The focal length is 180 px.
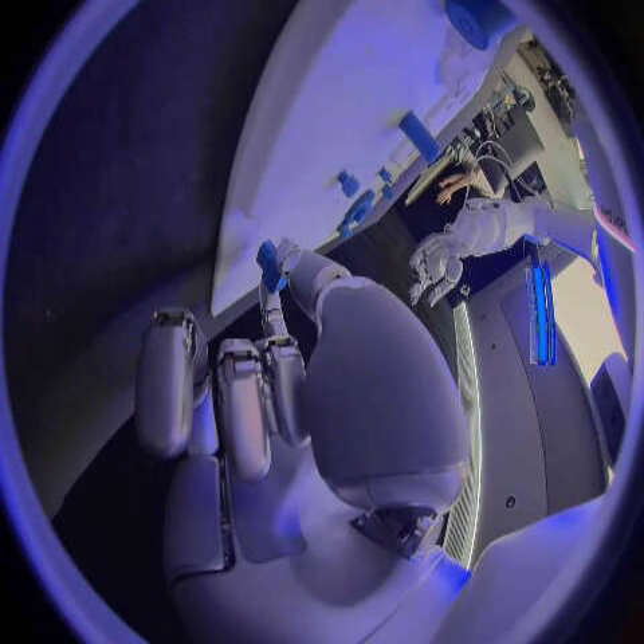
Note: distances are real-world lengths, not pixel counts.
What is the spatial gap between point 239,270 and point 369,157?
138 millimetres

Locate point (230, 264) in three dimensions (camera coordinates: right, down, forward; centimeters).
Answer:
(-6.0, -3.2, 11.4)

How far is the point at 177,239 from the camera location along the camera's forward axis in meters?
0.068

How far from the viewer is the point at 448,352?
5.197 ft

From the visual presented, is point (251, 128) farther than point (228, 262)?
No

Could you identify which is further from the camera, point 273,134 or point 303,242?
point 303,242

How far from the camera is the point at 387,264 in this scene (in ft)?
4.833

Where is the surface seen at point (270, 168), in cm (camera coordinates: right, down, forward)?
(-2.0, -5.2, 6.5)

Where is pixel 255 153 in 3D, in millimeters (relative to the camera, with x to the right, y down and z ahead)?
(-24, -53, 56)

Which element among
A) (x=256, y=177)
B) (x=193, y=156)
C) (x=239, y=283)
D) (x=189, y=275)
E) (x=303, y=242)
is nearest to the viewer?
(x=193, y=156)

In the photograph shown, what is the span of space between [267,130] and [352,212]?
0.218 metres

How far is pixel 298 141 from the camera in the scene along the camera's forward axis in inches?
2.44

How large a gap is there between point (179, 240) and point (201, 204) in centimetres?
1.9

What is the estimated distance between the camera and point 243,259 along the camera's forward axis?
0.412 feet

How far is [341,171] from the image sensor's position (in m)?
0.115

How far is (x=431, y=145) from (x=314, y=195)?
3.68 inches

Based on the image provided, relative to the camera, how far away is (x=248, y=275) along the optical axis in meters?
0.163

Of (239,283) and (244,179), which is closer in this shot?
(244,179)

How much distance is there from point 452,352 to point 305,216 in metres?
2.182

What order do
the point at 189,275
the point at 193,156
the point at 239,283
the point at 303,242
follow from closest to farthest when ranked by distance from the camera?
the point at 193,156 < the point at 189,275 < the point at 239,283 < the point at 303,242

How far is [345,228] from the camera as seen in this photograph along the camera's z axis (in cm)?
27.4

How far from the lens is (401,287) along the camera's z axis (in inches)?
57.57

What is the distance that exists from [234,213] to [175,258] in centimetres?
3.7
